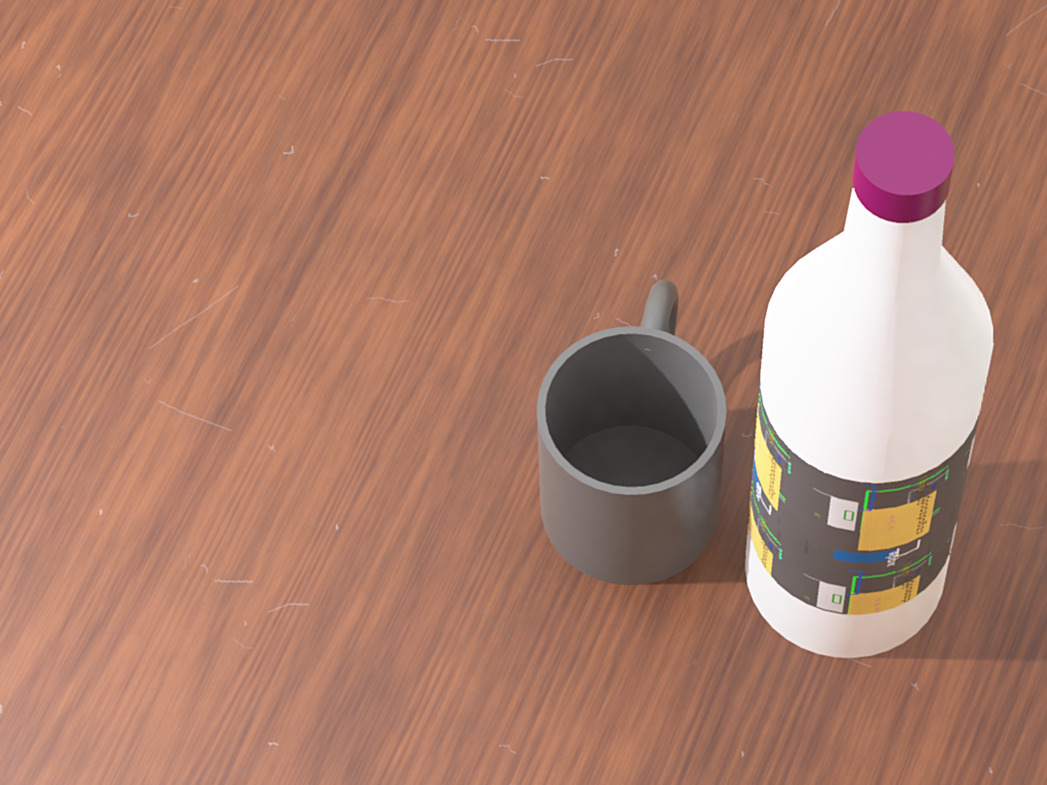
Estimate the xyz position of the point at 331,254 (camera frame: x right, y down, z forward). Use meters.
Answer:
(-0.077, -0.055, 1.397)

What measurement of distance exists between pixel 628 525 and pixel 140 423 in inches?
8.23

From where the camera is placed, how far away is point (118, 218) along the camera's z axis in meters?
1.407

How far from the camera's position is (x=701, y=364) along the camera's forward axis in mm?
1281

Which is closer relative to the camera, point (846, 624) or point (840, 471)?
point (840, 471)

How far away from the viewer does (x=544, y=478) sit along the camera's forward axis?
4.256 ft

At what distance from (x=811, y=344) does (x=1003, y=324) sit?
25.6 cm

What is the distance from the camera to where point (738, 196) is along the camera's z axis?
1.405 metres

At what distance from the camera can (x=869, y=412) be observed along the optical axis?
1141 millimetres

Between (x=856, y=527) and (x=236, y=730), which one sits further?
(x=236, y=730)

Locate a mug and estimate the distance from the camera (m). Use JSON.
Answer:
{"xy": [631, 438], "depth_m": 1.351}

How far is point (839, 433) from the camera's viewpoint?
45.35 inches

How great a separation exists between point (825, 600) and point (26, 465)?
31.9 centimetres

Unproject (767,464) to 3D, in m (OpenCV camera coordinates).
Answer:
(0.085, 0.025, 1.218)

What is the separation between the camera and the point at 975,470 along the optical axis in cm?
134.6

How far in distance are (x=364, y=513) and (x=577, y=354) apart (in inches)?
4.55

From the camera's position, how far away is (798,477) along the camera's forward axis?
47.12 inches

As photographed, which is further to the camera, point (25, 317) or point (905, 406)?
point (25, 317)
